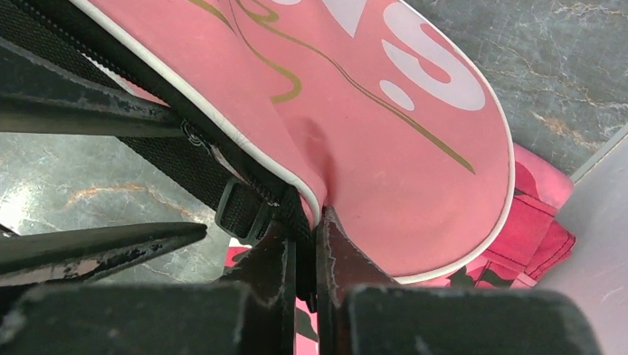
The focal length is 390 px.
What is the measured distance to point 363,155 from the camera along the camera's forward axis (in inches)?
5.95

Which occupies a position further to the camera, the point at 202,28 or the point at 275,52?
the point at 275,52

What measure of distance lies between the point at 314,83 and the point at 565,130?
28.4 cm

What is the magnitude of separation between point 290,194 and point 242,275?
32 mm

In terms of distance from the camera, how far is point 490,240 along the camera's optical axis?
175 mm

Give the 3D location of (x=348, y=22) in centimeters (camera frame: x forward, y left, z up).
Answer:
(19.9, -1.8, 8.0)

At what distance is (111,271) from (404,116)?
13.0cm

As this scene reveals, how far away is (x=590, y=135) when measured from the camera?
336 mm

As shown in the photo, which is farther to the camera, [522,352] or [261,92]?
[261,92]

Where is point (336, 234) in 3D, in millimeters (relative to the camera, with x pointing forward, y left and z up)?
(110, -6, -16)

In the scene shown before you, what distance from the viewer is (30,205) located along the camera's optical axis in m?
0.352

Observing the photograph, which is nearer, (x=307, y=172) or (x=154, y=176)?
(x=307, y=172)

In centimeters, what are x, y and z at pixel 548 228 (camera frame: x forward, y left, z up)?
(33.5, -20.1, -4.3)

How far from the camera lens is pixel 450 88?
213mm

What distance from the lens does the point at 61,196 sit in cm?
35.0

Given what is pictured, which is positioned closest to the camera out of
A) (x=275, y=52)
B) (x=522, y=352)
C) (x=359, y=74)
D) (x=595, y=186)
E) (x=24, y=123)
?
(x=522, y=352)

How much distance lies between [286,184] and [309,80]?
5.6 centimetres

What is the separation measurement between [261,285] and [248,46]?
8.9cm

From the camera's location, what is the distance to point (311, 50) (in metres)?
0.159

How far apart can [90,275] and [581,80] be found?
0.372 m

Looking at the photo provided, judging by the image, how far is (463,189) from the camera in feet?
0.578

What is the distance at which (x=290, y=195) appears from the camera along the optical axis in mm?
109

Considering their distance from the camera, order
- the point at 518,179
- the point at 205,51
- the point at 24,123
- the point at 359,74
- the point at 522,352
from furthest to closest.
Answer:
the point at 518,179 > the point at 359,74 > the point at 205,51 > the point at 24,123 > the point at 522,352
